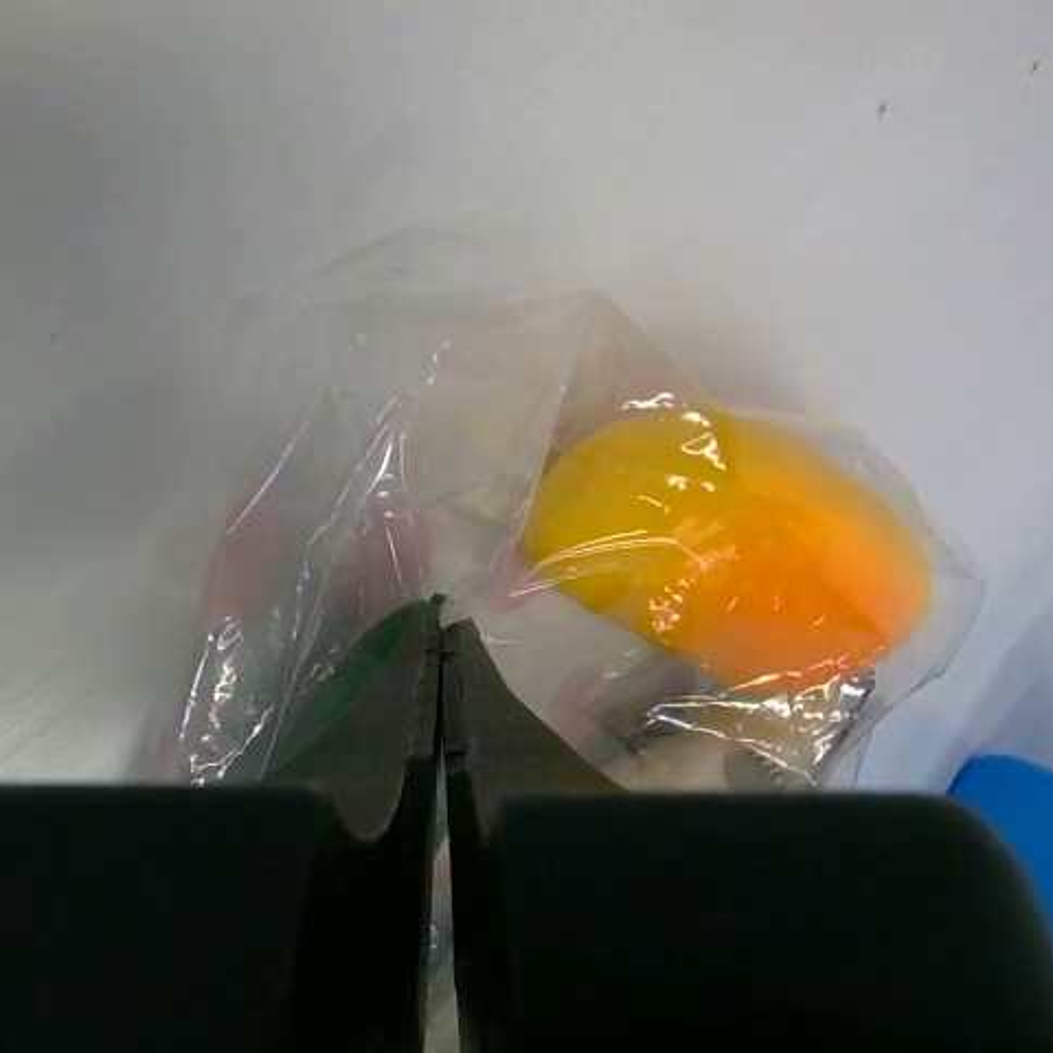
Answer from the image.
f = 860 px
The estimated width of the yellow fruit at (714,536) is 5.8 centimetres.
